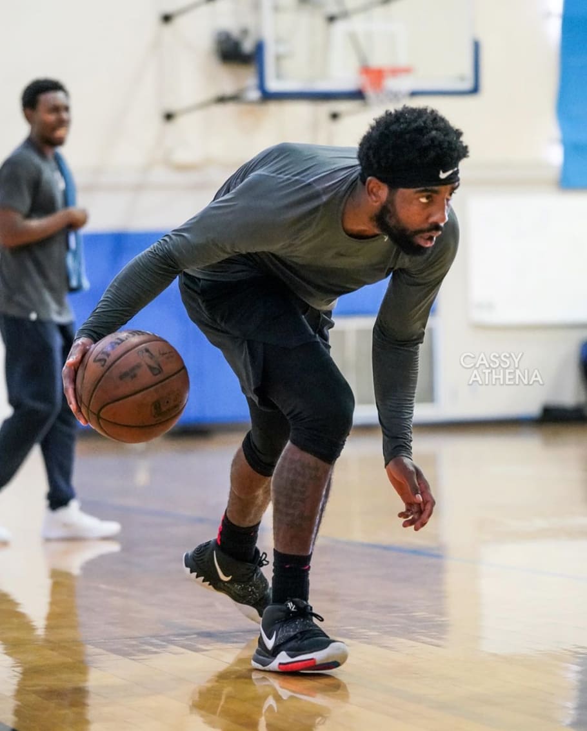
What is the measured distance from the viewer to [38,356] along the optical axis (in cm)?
955

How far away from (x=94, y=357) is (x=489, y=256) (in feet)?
50.5

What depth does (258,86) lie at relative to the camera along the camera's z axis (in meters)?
18.5

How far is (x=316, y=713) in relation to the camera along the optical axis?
475cm

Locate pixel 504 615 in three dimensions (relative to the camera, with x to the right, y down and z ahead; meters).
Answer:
(0.57, 0.67, 6.55)

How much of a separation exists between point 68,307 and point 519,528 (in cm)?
204

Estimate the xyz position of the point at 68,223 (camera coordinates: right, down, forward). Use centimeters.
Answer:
(-91, -57, 986)

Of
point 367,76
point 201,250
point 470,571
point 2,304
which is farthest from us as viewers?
point 367,76

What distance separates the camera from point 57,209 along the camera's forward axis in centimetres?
1000

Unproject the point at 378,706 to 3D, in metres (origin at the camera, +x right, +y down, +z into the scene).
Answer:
(0.17, 0.67, 4.82)

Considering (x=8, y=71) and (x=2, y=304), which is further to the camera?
(x=8, y=71)

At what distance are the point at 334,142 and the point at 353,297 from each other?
1.38m

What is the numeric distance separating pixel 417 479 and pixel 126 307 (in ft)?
2.69

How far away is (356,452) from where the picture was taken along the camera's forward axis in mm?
16750

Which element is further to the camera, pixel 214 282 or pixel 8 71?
pixel 8 71

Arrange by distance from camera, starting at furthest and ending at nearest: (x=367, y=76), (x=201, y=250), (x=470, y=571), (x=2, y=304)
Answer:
(x=367, y=76), (x=2, y=304), (x=470, y=571), (x=201, y=250)

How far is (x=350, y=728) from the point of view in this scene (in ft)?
14.8

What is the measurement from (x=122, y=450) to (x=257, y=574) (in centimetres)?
1155

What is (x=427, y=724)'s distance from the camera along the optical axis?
14.9ft

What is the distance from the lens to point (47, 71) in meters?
19.0

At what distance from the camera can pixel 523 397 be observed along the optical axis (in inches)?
830

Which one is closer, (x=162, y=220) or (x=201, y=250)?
(x=201, y=250)

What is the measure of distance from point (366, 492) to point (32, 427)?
322cm
